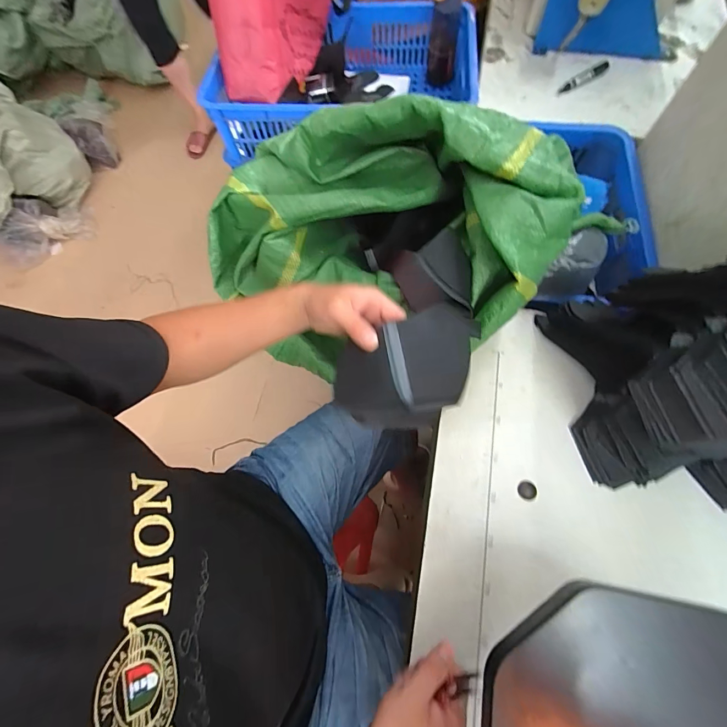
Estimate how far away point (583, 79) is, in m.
0.738
